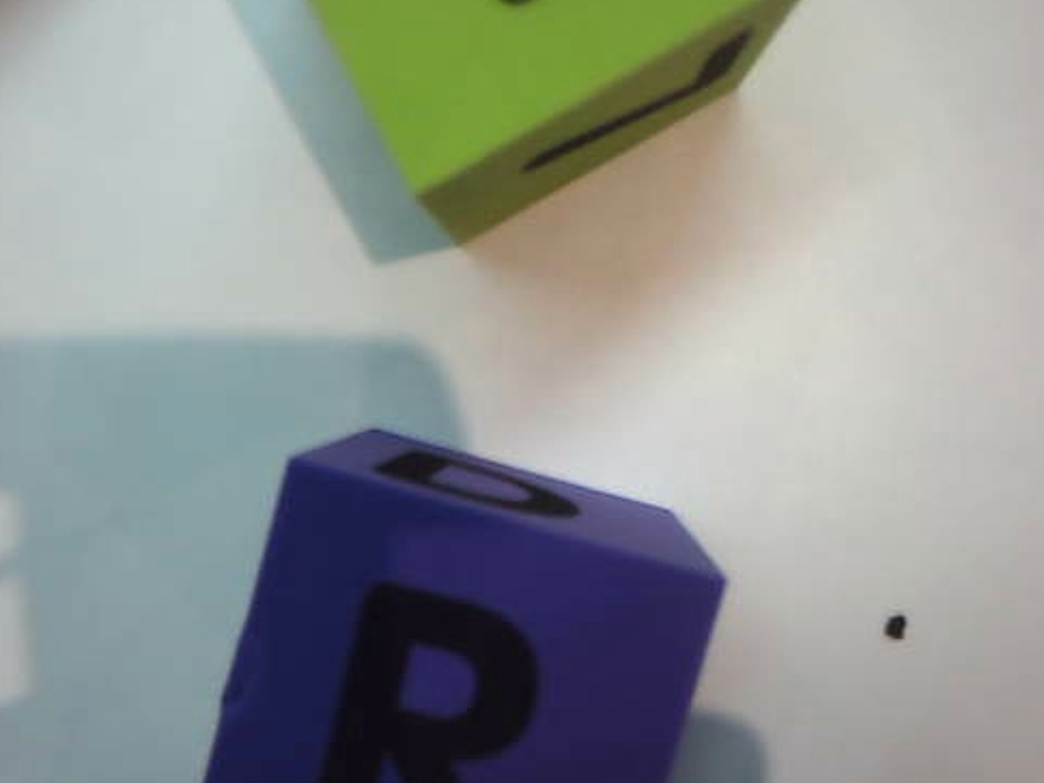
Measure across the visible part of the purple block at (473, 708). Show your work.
Real size ≈ 5.2 cm
Opposite edges: (240, 642), (673, 765)
Apparent size = √((673 − 240)² + (765 − 642)²) = 450 px
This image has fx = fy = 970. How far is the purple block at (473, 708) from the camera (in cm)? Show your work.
Distance from the camera = focal length × real size / apparent size = 970 × 5.2 / 450 = 11.2 cm
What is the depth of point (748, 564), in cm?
16.0
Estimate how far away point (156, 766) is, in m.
0.173
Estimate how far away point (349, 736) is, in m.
0.116
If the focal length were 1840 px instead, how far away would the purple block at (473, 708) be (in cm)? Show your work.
Distance from the camera = focal length × real size / apparent size = 1840 × 5.2 / 450 = 21.3 cm
